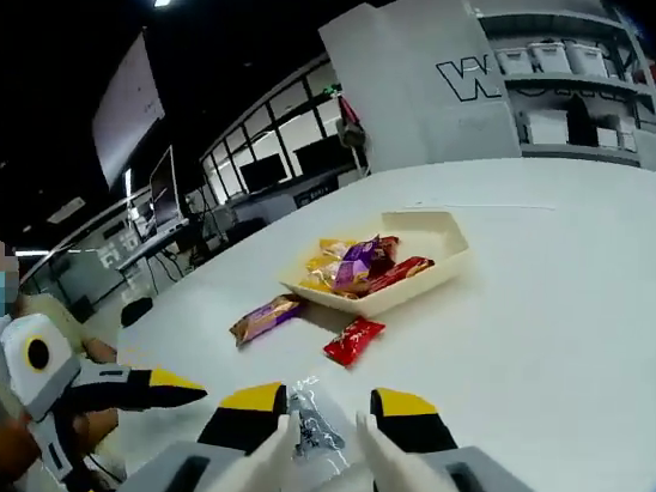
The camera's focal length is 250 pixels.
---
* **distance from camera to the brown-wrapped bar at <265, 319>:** 0.8 ft.
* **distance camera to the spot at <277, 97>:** 12.5 ft.
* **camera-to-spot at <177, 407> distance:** 0.5 ft.
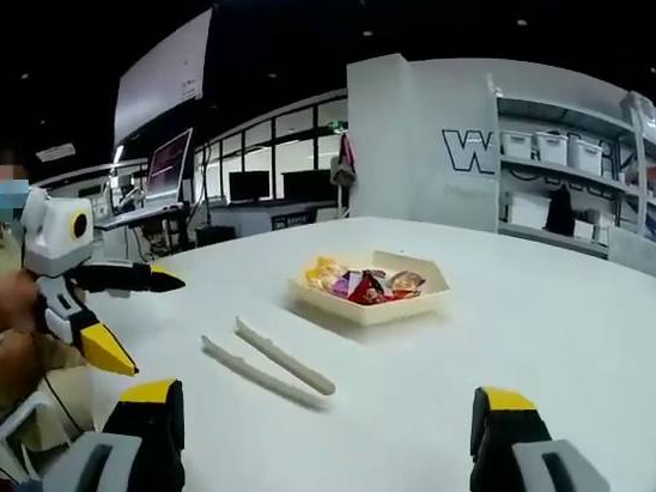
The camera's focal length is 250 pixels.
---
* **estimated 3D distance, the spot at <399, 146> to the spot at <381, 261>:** 8.1 ft.
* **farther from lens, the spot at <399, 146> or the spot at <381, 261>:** The spot at <399, 146>.
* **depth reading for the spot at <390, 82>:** 7.8 ft.
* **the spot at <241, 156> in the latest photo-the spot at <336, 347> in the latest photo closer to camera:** The spot at <336, 347> in the latest photo.
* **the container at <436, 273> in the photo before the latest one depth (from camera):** 0.6 ft.
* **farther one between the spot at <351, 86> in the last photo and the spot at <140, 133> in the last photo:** The spot at <351, 86> in the last photo.
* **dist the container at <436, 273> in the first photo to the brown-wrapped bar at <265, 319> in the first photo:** 0.6 ft.
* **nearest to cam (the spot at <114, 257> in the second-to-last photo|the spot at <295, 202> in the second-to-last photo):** The spot at <295, 202> in the second-to-last photo.
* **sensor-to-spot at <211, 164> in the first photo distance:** 17.6 ft.
